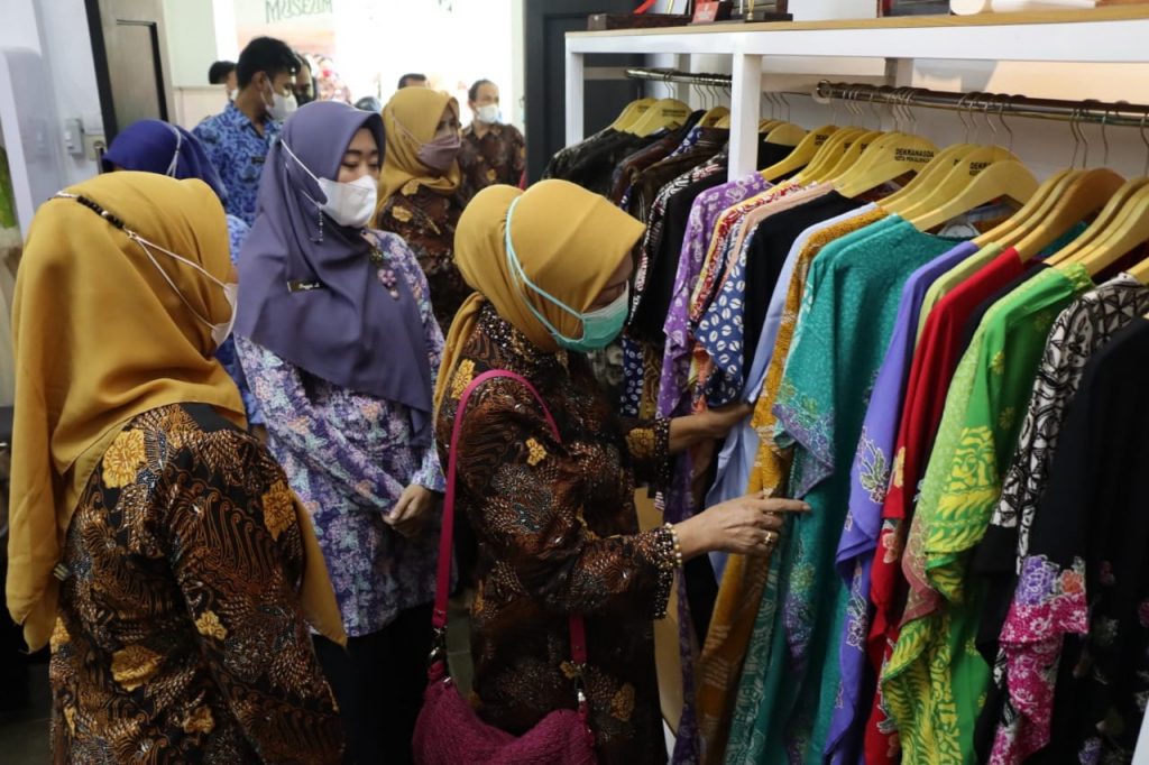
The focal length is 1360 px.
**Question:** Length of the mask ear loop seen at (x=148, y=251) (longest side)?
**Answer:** 0.27 metres end to end.

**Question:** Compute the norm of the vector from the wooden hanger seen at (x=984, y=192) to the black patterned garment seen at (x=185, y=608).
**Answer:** 1.30 metres or so.

